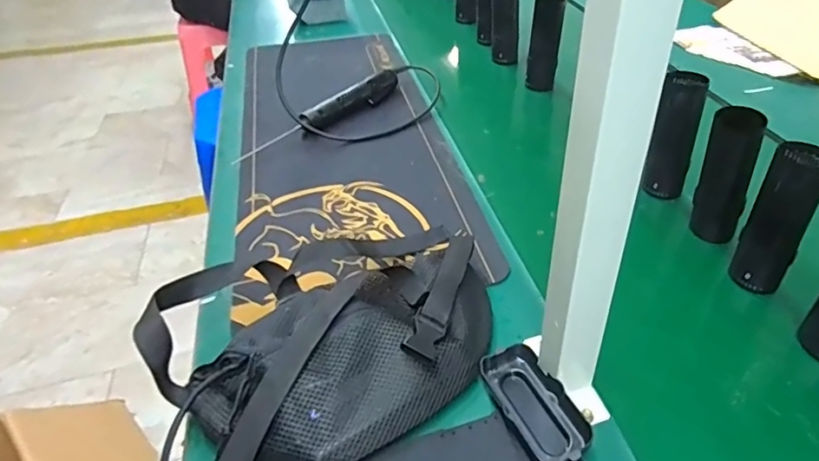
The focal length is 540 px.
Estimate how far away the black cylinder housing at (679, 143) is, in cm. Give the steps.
Edge pixels: (689, 71), (658, 198)
Actual span ≈ 17.4 cm
Span in the image = sqrt((689 - 658)^2 + (198 - 71)^2) = 131 px
Depth = focal length * actual span / span in the image = 540 * 17.4 / 131 = 71.7 cm
